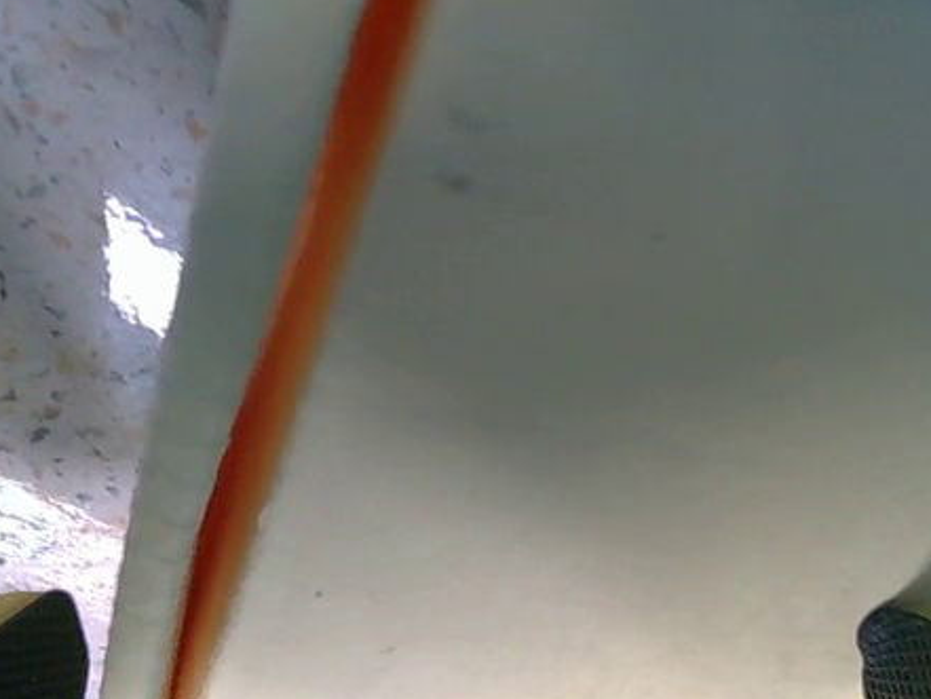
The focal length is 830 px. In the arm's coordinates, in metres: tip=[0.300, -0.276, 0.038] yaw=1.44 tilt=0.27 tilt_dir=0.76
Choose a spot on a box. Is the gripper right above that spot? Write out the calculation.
Box: pixel (634, 362)
Going straight down, the gripper lands at: (466, 599)
Error right in the image ≈ 0.019 m
Error up in the image ≈ 0.031 m
Image right, in the arm's axes = (cos(yaw), sin(yaw)) = (cos(1.44), sin(1.44)) = (0.130, 0.991)
Image up, in the arm's axes = (-sin(yaw), cos(yaw)) = (-0.991, 0.130)
Move = error right · image right + error up · image up = 0.019 · (0.130, 0.991) + 0.031 · (-0.991, 0.130) = (-0.028, 0.023) m
New position = tip + move = (0.300, -0.276) + (-0.028, 0.023) = (0.272, -0.253) m
Length of the move = √((-0.028)² + 0.023²) = 0.036 m
Lined up (within 0.02 m)? 0.036 ≥ 0.02, so no
